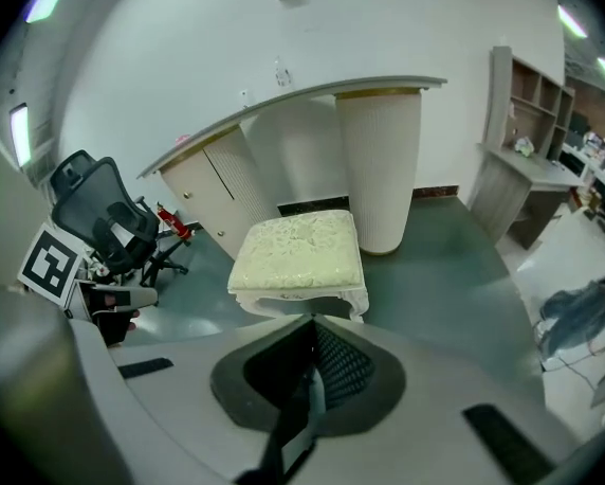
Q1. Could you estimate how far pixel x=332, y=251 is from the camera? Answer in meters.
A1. ~0.356 meters

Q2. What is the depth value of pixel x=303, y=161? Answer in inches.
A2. ~34.6 inches

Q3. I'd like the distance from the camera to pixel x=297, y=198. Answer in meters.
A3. ~1.085 meters

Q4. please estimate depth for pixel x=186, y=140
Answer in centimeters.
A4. ~33.4 centimeters

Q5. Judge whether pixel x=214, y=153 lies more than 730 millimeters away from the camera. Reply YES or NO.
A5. NO

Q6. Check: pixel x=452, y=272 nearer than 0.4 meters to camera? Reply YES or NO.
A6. NO

